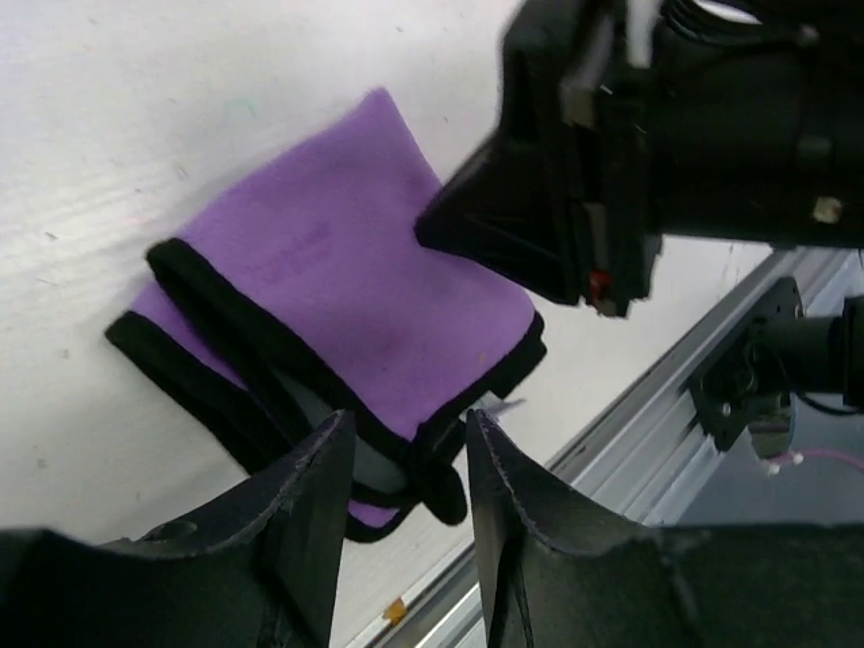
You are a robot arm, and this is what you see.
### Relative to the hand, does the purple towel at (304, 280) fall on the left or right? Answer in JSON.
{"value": "left"}

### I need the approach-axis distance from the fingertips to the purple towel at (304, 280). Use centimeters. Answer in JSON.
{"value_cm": 7.4}

